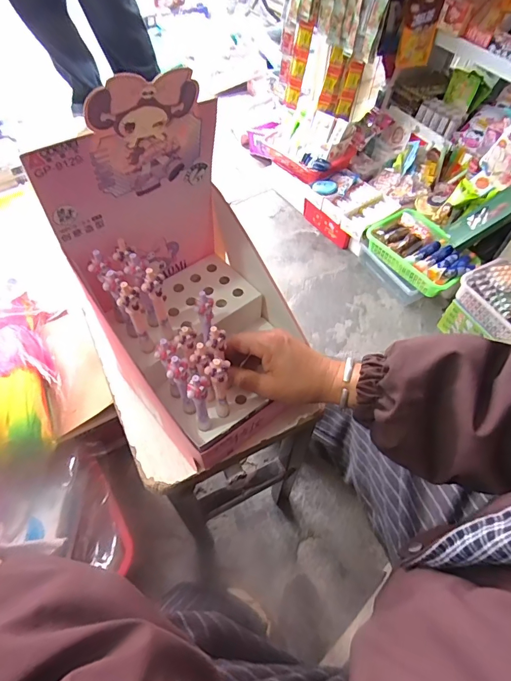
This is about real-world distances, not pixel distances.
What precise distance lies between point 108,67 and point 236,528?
1.70 m

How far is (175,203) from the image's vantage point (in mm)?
423

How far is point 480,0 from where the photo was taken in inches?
40.77

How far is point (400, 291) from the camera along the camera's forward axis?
110.4cm

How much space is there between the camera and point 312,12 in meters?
1.07

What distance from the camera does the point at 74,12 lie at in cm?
139.7

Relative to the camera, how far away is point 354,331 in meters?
1.10

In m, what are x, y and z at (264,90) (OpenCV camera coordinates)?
(0.040, -1.057, 1.706)

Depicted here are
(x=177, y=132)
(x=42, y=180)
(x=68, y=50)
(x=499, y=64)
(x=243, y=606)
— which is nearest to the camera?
(x=42, y=180)

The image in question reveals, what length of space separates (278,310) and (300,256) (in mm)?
807

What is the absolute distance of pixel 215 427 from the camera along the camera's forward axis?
424mm

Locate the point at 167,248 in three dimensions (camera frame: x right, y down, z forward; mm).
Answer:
(-100, -105, 457)

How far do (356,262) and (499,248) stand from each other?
1.220 ft

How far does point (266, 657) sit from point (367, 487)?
260mm

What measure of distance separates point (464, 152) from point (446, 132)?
0.08 metres

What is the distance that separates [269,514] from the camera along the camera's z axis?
807 mm

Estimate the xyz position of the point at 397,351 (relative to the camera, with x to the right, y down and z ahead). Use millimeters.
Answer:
(128, 10, 363)

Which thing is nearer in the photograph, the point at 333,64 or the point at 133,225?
the point at 133,225

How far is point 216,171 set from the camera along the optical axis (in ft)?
6.94

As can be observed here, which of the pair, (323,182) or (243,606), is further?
(323,182)

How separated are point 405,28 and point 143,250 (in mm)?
1108

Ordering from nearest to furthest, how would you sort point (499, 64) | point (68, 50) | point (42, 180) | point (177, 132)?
point (42, 180) → point (177, 132) → point (499, 64) → point (68, 50)

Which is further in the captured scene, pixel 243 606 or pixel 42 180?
pixel 243 606
